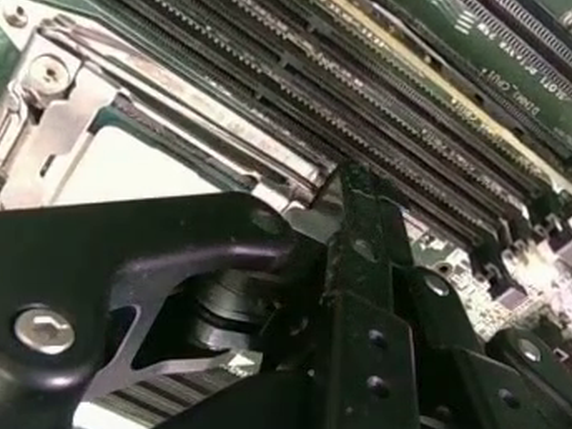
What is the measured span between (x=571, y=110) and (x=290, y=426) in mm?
112

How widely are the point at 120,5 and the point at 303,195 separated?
62mm

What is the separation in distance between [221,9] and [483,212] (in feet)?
0.27

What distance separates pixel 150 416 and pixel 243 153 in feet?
0.38

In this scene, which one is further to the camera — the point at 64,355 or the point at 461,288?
the point at 461,288

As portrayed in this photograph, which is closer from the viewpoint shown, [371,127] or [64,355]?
[64,355]

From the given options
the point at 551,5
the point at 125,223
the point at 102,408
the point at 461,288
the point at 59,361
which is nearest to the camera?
the point at 59,361

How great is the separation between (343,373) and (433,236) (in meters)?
0.10

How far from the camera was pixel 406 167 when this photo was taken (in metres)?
0.16

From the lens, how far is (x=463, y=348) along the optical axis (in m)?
0.10

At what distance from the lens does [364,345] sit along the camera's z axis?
0.286 ft

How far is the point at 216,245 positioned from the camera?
0.10 m

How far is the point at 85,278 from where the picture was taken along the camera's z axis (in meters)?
0.08

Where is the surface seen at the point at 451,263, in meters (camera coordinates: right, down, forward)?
(0.047, 0.014, 0.184)

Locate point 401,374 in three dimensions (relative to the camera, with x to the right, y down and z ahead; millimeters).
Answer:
(15, 21, 85)

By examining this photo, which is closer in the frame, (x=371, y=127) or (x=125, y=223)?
(x=125, y=223)

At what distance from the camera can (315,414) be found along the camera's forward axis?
76 millimetres

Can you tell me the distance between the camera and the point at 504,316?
0.19 m

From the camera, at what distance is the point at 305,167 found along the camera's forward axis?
16.7 centimetres

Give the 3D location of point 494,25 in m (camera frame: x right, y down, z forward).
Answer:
(0.043, -0.039, 0.135)

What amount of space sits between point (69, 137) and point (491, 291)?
111mm

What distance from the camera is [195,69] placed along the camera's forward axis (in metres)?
0.15

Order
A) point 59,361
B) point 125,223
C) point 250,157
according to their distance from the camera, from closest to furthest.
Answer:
1. point 59,361
2. point 125,223
3. point 250,157
